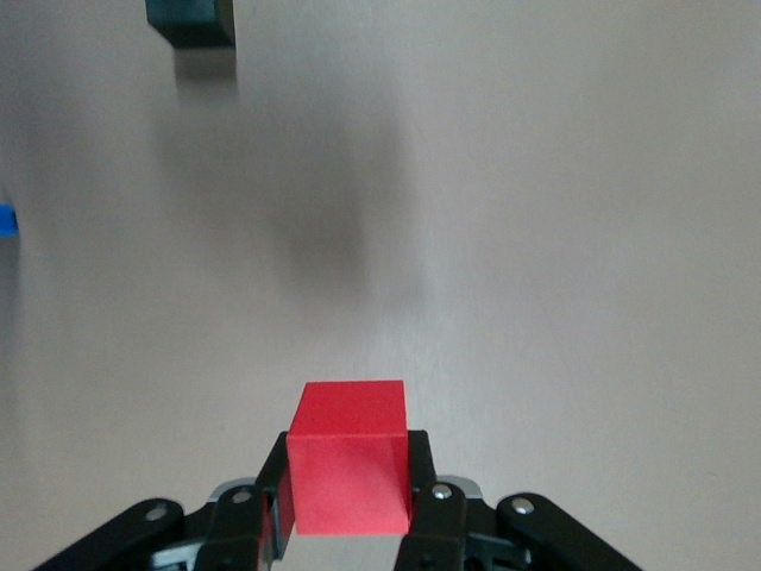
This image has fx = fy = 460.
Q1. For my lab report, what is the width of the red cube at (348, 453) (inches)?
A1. Width-wise, the red cube at (348, 453) comes in at 1.3 in.

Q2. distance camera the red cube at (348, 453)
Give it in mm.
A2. From the lens, the red cube at (348, 453) is about 125 mm away.

